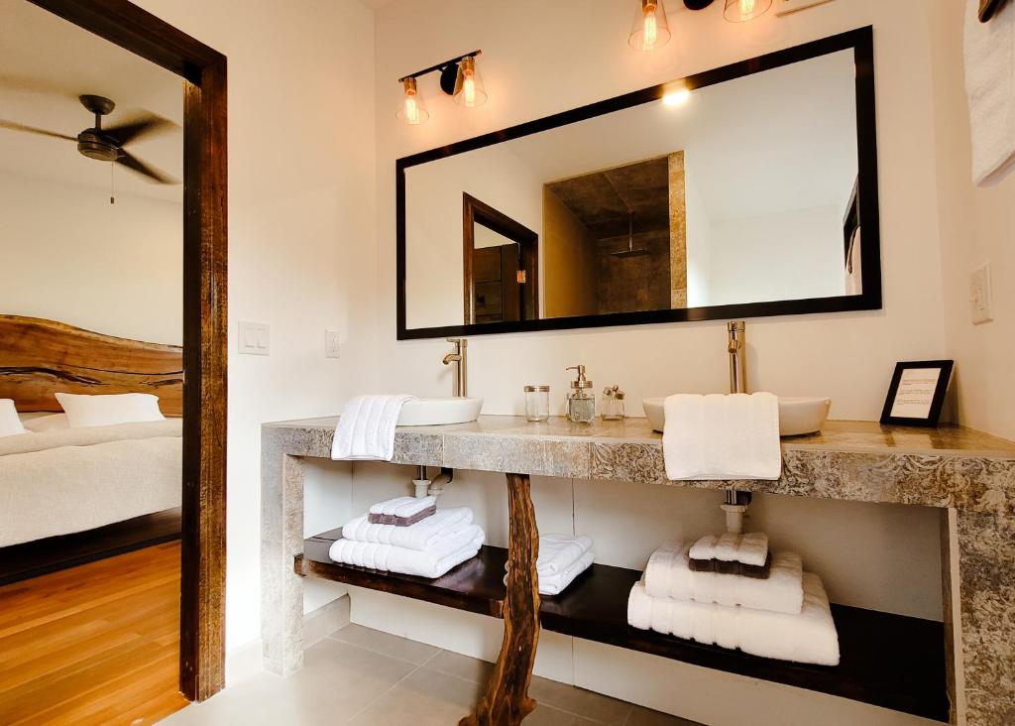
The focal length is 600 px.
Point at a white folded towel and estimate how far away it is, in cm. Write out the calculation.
Position in the image: (745, 626)
Endpoints: (627, 611), (837, 634)
Apparent size = √((837 - 627)² + (634 - 611)²) = 211 px
Physical size ≈ 44.2 cm
Distance from the camera = focal length × physical size / apparent size = 600 × 44.2 / 211 = 125.7 cm
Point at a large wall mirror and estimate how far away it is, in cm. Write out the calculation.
Position in the image: (653, 206)
Endpoints: (397, 263), (873, 158)
Apparent size = √((873 - 397)² + (263 - 158)²) = 487 px
Physical size ≈ 142.8 cm
Distance from the camera = focal length × physical size / apparent size = 600 × 142.8 / 487 = 175.9 cm
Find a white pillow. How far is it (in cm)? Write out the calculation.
Position in the image: (109, 410)
Endpoints: (63, 409), (160, 411)
Apparent size = √((160 - 63)² + (411 - 409)²) = 97 px
Physical size ≈ 61.3 cm
Distance from the camera = focal length × physical size / apparent size = 600 × 61.3 / 97 = 379.2 cm
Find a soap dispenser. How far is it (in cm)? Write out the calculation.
Position in the image: (581, 398)
Endpoints: (578, 366), (583, 423)
Apparent size = √((583 - 578)² + (423 - 366)²) = 57 px
Physical size ≈ 16.0 cm
Distance from the camera = focal length × physical size / apparent size = 600 × 16.0 / 57 = 168.4 cm
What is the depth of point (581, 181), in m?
1.91
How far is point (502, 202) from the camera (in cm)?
205.7
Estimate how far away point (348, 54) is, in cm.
227.8
